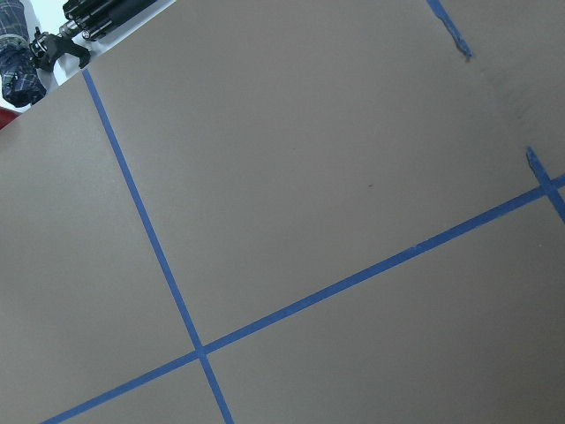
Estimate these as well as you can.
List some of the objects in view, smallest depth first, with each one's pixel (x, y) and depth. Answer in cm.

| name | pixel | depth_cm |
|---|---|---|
| blue tape | [539, 171] | 38.7 |
| blue tape | [464, 49] | 41.2 |

